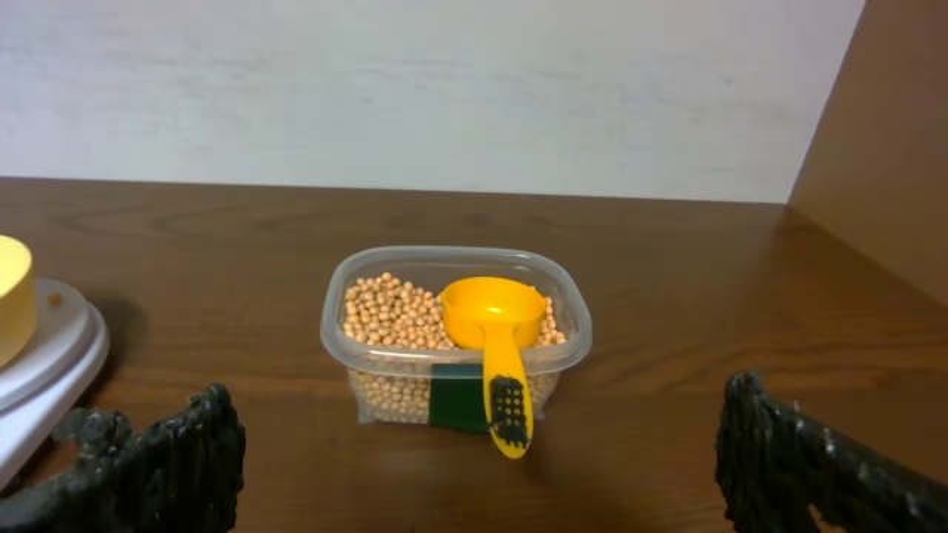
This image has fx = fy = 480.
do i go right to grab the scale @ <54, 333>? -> No.
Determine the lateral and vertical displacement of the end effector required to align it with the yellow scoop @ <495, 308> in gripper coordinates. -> Right 1.6 cm; down 8.7 cm.
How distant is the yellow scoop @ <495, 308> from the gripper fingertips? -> Approximately 22.3 cm.
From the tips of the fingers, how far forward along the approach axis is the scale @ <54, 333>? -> Approximately 18.0 cm.
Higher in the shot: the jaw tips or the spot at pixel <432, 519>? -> The jaw tips.
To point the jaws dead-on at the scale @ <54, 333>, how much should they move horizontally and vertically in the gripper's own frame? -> Left 26.2 cm; down 9.3 cm.
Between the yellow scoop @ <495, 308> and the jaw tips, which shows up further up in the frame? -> The yellow scoop @ <495, 308>.
